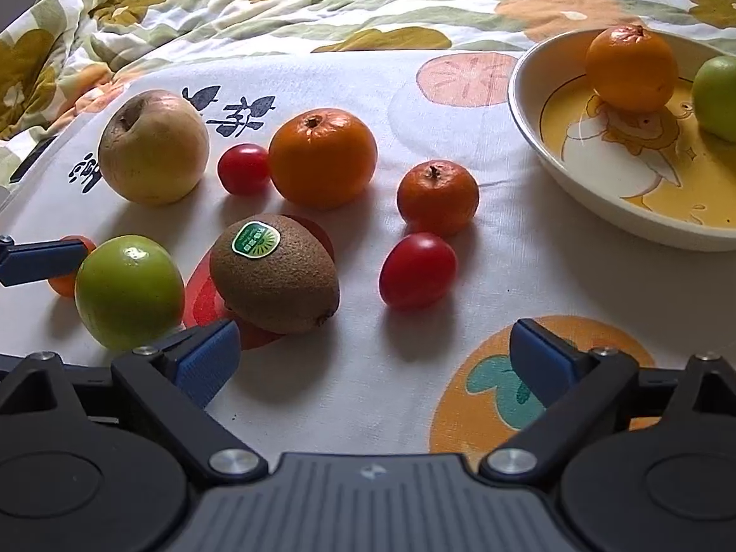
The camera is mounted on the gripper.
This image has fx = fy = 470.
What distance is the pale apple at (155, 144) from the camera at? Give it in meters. around 0.245 meters
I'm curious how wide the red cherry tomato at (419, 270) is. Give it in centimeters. around 2.9 centimeters
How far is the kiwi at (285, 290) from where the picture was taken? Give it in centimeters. around 18.7 centimeters
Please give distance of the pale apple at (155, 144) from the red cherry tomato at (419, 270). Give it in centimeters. around 16.4 centimeters
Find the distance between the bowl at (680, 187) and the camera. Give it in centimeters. around 21.5 centimeters
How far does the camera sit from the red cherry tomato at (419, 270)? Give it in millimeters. around 191 millimeters
